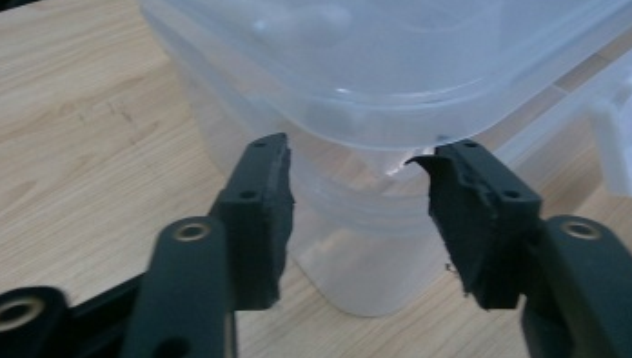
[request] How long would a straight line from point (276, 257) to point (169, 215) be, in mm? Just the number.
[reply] 170
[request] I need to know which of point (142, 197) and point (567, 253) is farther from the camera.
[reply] point (142, 197)
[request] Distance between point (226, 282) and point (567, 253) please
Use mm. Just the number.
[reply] 59
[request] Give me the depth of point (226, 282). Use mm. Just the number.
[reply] 66
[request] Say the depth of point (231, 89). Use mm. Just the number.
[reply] 163
